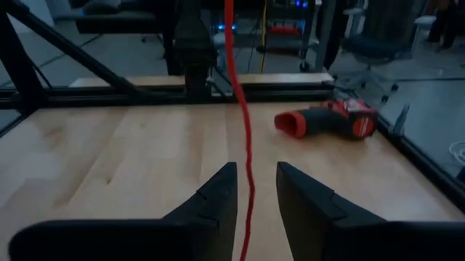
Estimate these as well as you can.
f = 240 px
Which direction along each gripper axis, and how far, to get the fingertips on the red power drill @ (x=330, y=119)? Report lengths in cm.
16.2 cm right, 7.4 cm down, 30.8 cm forward
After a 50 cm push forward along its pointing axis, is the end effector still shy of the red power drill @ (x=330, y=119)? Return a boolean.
false
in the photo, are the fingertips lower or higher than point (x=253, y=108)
lower
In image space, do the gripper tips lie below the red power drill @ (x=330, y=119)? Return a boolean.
true
